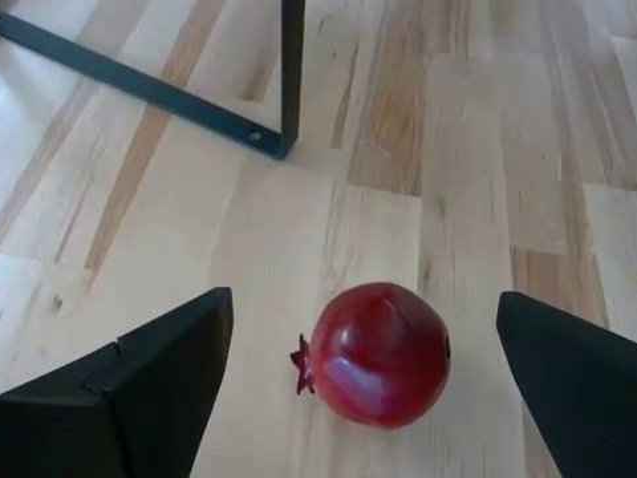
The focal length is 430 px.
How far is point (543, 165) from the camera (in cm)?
23.6
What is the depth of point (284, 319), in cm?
17.8
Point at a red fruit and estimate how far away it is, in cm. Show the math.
Position in the image: (373, 359)
Edge pixels: (317, 323), (444, 387)
Size in pixels = sqrt((444 - 317)^2 + (387 - 323)^2) = 142 px
Real size: about 4.6 cm
Depth = focal length * real size / size in pixels = 430 * 4.6 / 142 = 13.9 cm
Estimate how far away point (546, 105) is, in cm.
26.2
